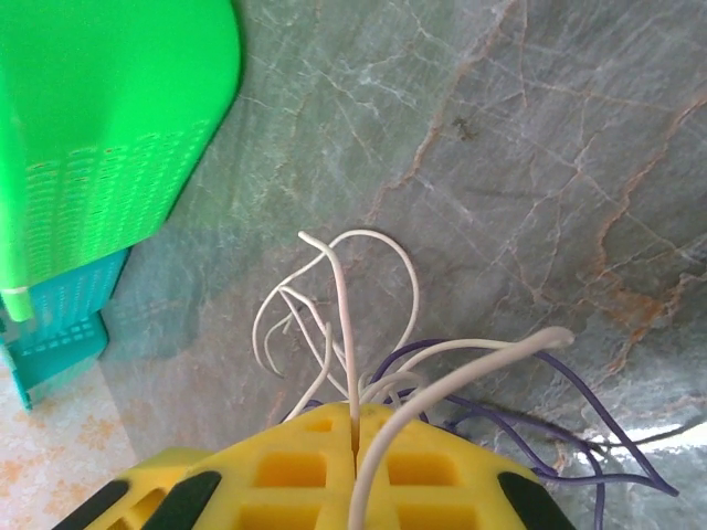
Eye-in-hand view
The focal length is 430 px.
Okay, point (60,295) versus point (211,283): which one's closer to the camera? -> point (211,283)
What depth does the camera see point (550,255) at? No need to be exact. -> 11cm
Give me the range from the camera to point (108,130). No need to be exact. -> 15cm
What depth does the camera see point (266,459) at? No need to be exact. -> 7cm
